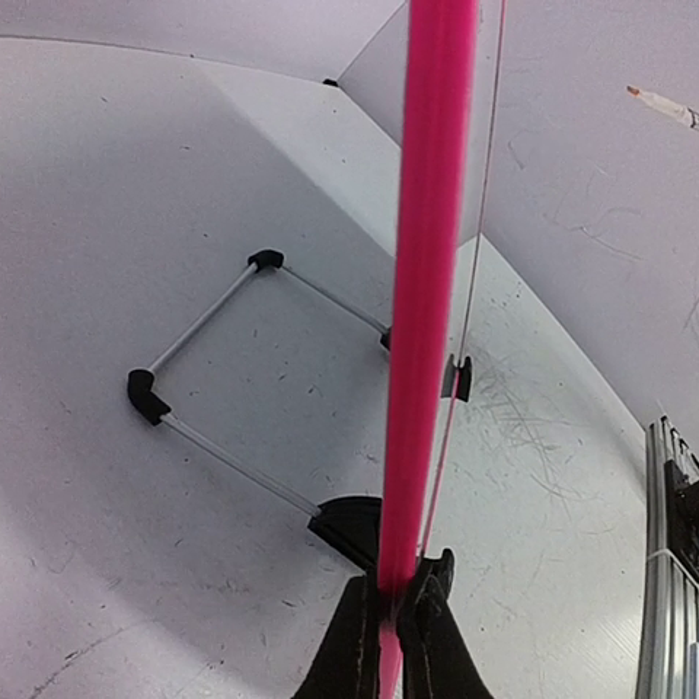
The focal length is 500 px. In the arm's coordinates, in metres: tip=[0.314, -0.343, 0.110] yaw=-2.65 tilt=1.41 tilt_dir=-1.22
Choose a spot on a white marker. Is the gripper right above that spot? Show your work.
White marker: at (663, 105)
Where the gripper would land: (211, 665)
Offset right in the picture ≈ 0.075 m
Offset up in the picture ≈ 0.216 m
Picture right, in the arm's axes = (cos(yaw), sin(yaw)) = (cos(-2.65), sin(-2.65)) = (-0.882, -0.472)
Picture up, in the arm's axes = (-sin(yaw), cos(yaw)) = (0.472, -0.882)
Move = offset right * picture right + offset up * picture up = 0.075 * (-0.882, -0.472) + 0.216 * (0.472, -0.882) = (0.036, -0.226) m
Target = tip + move = (0.314, -0.343) + (0.036, -0.226) = (0.350, -0.569) m
Distance to move = sqrt(0.036^2 + (-0.226)^2) = 0.229 m
Lined up (within 0.02 m)? 0.229 >= 0.02, so no
